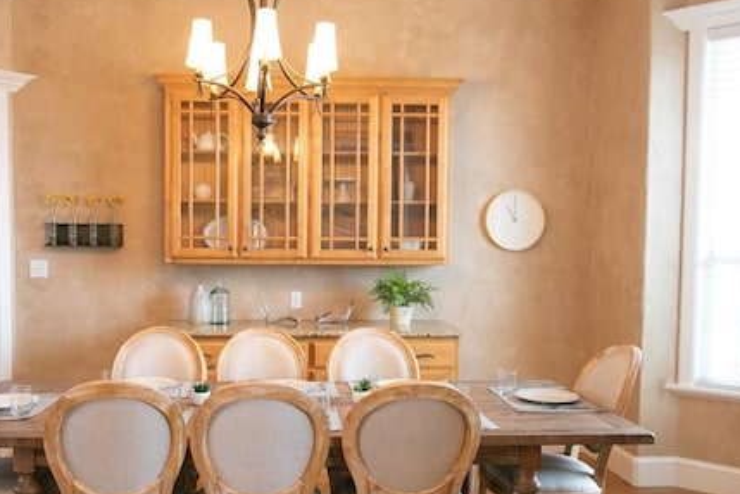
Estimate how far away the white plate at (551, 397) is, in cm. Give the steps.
Opposite edges: (514, 396), (580, 396)
Physical span ≈ 27.4 cm
Apparent span = 580 - 514 = 66 px
Focal length ≈ 730 px
Distance = focal length × physical span / apparent span = 730 × 27.4 / 66 = 303.1 cm
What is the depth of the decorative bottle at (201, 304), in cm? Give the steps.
Opposite edges: (200, 283), (200, 324)
Physical span ≈ 25.7 cm
Apparent span = 324 - 283 = 41 px
Distance = focal length × physical span / apparent span = 730 × 25.7 / 41 = 457.6 cm
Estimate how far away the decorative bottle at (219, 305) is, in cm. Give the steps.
Opposite edges: (219, 279), (219, 326)
Physical span ≈ 29.2 cm
Apparent span = 326 - 279 = 47 px
Distance = focal length × physical span / apparent span = 730 × 29.2 / 47 = 453.5 cm
